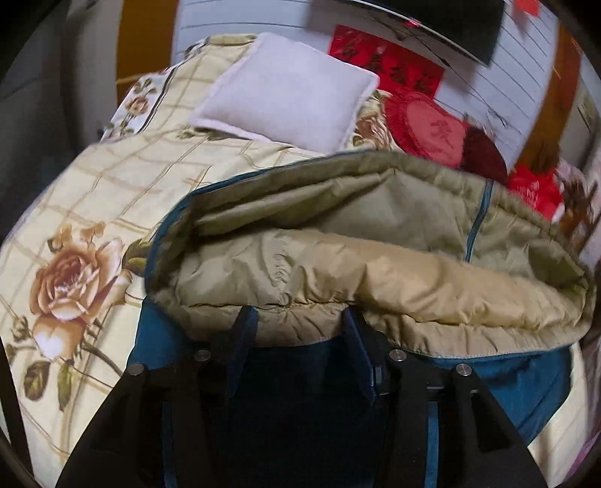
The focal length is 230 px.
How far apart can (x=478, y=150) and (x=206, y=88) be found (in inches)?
43.06

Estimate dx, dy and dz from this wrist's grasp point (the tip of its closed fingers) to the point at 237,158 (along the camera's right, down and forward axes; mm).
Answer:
(-107, -196, 232)

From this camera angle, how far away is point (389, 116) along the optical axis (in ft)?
2.35

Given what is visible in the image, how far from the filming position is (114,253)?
0.690 feet

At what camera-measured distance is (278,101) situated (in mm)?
452

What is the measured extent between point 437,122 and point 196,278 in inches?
38.79

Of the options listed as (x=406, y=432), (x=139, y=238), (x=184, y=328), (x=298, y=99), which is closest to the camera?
(x=406, y=432)

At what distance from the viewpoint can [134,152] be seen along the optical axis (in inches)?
13.58

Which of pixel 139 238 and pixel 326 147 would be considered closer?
pixel 139 238

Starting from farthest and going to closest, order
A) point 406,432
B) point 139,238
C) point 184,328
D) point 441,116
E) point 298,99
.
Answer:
point 441,116
point 298,99
point 139,238
point 184,328
point 406,432

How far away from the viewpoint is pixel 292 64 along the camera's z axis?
445 mm

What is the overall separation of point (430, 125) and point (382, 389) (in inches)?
37.86

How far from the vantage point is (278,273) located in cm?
12.2

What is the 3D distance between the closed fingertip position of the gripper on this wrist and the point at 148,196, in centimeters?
29.0

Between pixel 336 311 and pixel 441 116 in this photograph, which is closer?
pixel 336 311

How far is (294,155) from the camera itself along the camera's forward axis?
0.44 metres

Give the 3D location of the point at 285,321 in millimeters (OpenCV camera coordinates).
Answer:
(-7, 35, 113)

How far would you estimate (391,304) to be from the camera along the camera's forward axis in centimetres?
10.6

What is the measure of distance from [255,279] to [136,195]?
11.71 inches

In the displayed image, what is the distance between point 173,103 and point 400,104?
2.599 ft

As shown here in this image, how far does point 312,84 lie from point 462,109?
0.78 metres

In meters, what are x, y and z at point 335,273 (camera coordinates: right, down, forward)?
(0.018, 0.011, 0.115)

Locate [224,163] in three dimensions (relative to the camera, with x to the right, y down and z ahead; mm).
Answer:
(-125, -146, 344)

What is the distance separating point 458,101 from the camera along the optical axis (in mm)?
674

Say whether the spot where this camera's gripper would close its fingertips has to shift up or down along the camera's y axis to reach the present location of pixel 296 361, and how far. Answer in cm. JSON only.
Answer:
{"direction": "down", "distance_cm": 2.1}

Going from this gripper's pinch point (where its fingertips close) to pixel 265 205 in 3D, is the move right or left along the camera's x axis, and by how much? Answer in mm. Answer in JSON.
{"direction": "left", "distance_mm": 20}
